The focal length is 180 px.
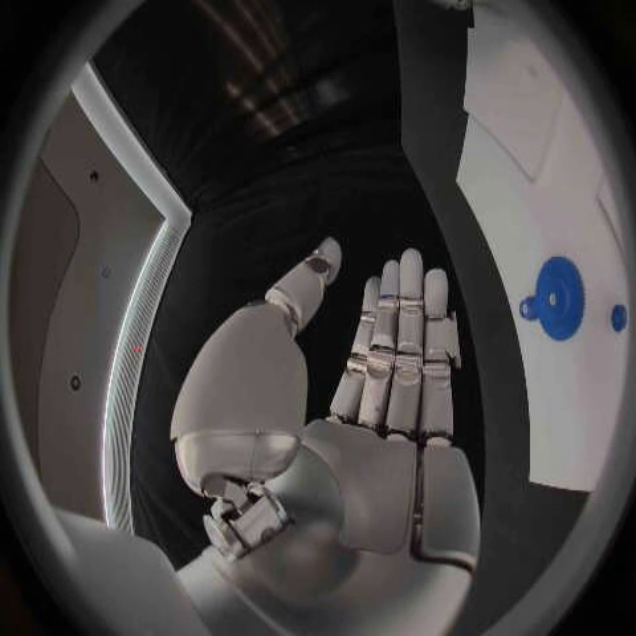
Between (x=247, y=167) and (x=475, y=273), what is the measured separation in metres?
1.452

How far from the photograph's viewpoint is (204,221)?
123.1 centimetres

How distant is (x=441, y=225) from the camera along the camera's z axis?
0.358 meters

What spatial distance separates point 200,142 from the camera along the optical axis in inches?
34.56

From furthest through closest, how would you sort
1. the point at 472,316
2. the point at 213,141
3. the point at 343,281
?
1. the point at 213,141
2. the point at 343,281
3. the point at 472,316

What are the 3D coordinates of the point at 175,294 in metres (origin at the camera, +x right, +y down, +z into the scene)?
(-1.036, -0.134, 1.036)

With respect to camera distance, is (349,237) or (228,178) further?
(228,178)

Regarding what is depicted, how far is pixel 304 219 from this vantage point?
835mm

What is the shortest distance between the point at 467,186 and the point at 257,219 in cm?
101.7

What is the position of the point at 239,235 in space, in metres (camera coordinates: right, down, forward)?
(-0.489, -0.402, 0.978)

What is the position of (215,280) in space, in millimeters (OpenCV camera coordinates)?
(-600, -174, 917)

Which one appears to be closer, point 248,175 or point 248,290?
point 248,290

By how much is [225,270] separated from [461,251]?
1.027m

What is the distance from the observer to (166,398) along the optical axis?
0.772 metres

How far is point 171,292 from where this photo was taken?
1.072m

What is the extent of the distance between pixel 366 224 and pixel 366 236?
56 mm

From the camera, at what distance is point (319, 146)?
969 millimetres

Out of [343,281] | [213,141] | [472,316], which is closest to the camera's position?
[472,316]

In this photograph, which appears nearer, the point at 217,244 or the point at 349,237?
the point at 349,237

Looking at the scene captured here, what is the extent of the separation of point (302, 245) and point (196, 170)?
1165 mm

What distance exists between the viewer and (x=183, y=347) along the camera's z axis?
0.841m

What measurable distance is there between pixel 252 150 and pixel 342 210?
82.5cm

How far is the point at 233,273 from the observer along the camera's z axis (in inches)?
34.56
